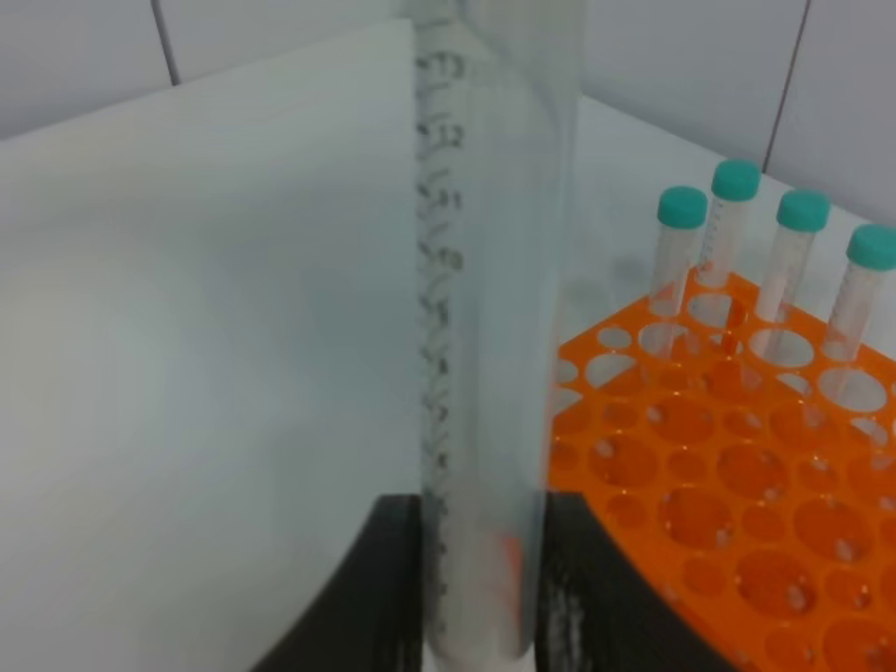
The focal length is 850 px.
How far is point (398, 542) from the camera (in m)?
0.099
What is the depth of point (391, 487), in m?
0.415
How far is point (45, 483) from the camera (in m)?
0.413
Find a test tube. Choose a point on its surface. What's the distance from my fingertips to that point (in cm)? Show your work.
Where the fingertips would meet: pixel (468, 549), depth ~ 12.0 cm
Test tube: pixel (735, 182), depth ~ 40.1 cm
Ahead = object depth - fingertip depth = 40.1 - 12.0 = 28.1 cm
Right of the fingertips ~ 13.1 cm
Down from the fingertips ~ -10.2 cm
Distance = sqrt(ahead**2 + right**2 + down**2) = sqrt(28.1**2 + 13.1**2 + (-10.2)**2) = 32.6 cm
